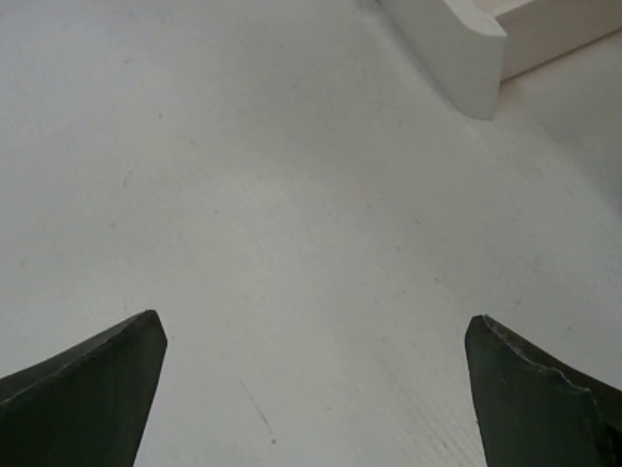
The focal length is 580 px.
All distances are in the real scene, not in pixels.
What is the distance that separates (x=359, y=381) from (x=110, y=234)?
0.637 ft

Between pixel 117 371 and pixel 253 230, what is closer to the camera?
pixel 117 371

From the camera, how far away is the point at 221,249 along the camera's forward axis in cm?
37.4

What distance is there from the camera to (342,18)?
44.5 cm

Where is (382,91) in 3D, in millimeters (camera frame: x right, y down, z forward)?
(50, -99, 408)

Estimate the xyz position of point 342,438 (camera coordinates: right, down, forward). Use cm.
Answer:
(1.7, 11.1, 30.8)

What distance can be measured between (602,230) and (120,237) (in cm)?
30.4

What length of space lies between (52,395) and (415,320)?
25.9 cm

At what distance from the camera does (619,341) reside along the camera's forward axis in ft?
1.001

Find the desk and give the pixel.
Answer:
(86, 123)

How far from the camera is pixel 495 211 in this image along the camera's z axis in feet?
1.157

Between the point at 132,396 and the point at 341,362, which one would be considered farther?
the point at 341,362

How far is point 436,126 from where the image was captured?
0.387 metres

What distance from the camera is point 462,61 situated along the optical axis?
35.5cm

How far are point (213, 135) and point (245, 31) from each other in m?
0.096

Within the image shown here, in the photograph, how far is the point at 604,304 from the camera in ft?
1.034

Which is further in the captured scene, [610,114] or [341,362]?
[610,114]

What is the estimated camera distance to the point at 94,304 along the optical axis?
37.2cm
